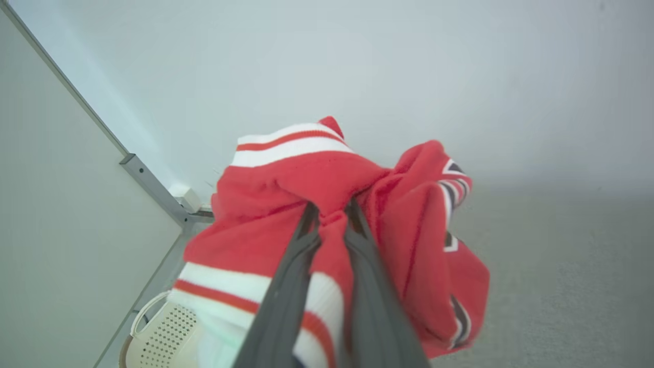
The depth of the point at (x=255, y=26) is 16.7 inches.
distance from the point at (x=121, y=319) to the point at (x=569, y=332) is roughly 35.5 inches
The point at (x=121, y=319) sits 24.3 inches from the camera.
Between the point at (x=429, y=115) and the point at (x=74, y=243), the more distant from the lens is the point at (x=74, y=243).
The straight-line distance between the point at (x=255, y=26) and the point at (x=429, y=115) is 13.9 inches.
